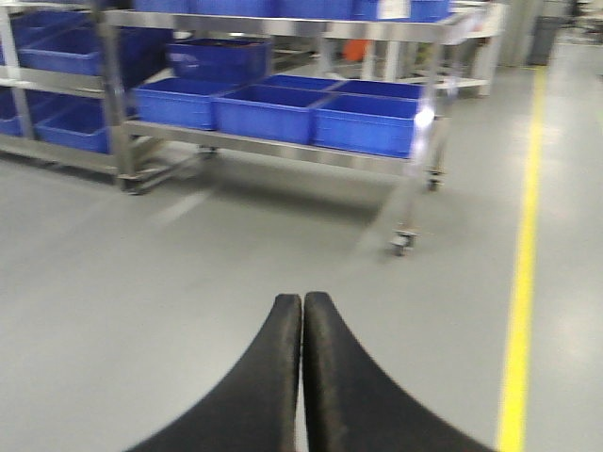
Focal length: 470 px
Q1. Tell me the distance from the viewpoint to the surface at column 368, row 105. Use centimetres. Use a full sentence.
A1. In camera coordinates, the surface at column 368, row 105 has a depth of 218.4 centimetres.

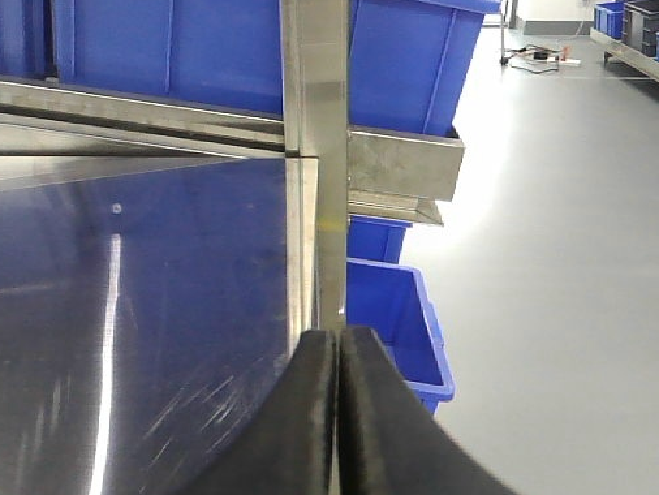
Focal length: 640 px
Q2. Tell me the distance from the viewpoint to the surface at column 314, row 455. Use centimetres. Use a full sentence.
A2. In camera coordinates, the surface at column 314, row 455 has a depth of 7.8 centimetres.

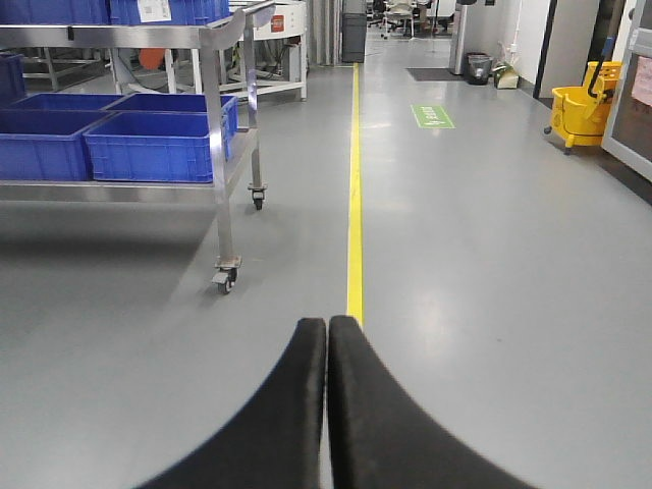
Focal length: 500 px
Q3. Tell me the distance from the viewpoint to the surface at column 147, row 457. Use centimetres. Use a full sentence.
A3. In camera coordinates, the surface at column 147, row 457 has a depth of 120.5 centimetres.

